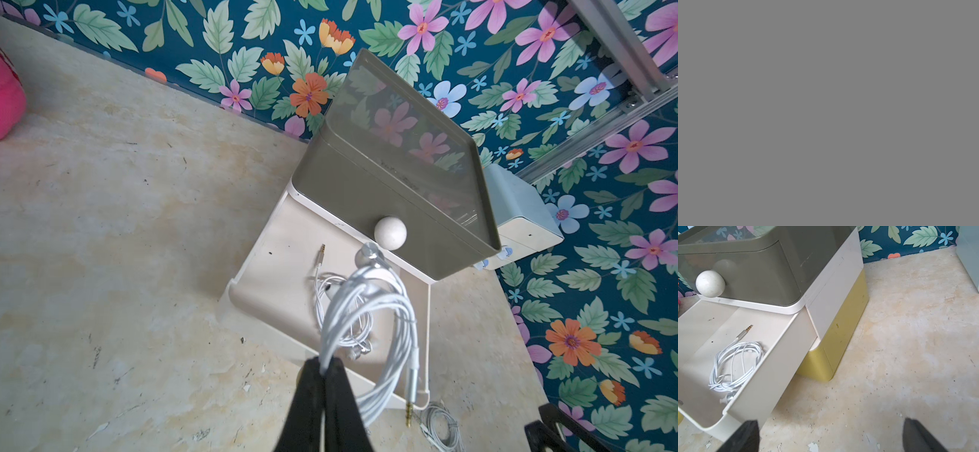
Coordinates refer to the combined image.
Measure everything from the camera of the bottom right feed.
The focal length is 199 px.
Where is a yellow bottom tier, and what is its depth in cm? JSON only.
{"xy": [841, 329], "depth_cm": 31.6}
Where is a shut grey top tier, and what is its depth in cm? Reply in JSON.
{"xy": [746, 267], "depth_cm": 19.7}
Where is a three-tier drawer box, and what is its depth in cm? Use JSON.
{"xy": [826, 246], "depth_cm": 25.0}
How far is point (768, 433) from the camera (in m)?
0.27
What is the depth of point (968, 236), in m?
0.37
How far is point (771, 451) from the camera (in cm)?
25.6
